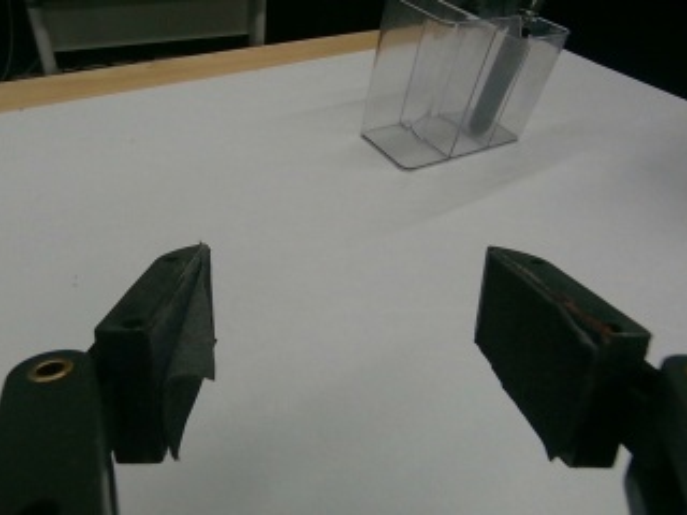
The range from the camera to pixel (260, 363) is 20.4 cm.
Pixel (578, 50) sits 71.3 cm from the camera.
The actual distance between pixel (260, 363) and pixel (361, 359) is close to 4.6 cm.
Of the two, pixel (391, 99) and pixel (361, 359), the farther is pixel (391, 99).
